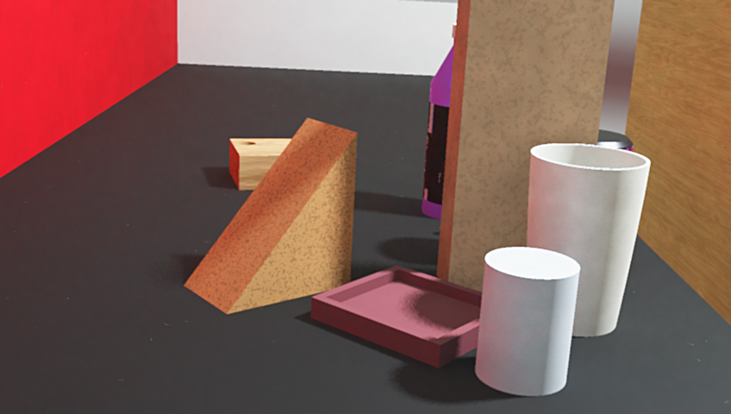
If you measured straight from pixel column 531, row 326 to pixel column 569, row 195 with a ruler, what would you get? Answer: Approximately 11 cm.
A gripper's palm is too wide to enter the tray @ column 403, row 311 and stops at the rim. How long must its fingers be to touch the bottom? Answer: Approximately 1 cm.
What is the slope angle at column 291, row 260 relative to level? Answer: Approximately 90 degrees.
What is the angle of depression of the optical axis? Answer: Approximately 16 degrees.
